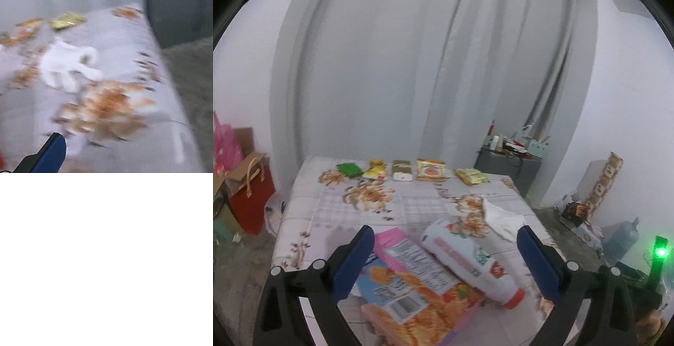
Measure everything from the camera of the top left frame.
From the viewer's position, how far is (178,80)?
95.0 cm

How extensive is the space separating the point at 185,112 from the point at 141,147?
0.669m

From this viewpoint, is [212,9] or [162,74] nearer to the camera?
[162,74]

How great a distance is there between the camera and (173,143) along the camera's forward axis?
0.671 ft

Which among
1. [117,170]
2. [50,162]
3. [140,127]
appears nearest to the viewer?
[50,162]

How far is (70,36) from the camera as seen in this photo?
44.1 cm

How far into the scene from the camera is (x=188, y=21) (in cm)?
104.6

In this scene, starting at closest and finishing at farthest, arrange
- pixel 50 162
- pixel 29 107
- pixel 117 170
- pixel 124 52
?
pixel 50 162
pixel 117 170
pixel 29 107
pixel 124 52

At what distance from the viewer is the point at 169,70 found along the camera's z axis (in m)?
1.014

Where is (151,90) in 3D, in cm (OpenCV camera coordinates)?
(6.0, 0.5, 26.4)

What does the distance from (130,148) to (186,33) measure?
1.081 metres

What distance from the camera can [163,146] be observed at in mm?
196

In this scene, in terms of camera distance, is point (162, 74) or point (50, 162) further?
point (162, 74)

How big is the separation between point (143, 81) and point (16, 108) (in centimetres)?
20.2

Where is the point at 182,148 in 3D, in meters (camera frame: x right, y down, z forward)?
(0.083, 0.072, 0.204)

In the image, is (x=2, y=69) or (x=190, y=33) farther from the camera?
(x=190, y=33)

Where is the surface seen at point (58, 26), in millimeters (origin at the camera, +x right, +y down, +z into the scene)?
(-130, -153, 491)

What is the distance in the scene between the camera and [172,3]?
96.8 cm

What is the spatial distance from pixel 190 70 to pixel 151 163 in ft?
2.992

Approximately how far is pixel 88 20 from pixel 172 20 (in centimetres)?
71.8

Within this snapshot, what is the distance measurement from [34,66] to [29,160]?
0.317 m

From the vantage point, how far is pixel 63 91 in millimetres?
293

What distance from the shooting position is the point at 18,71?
0.381 m
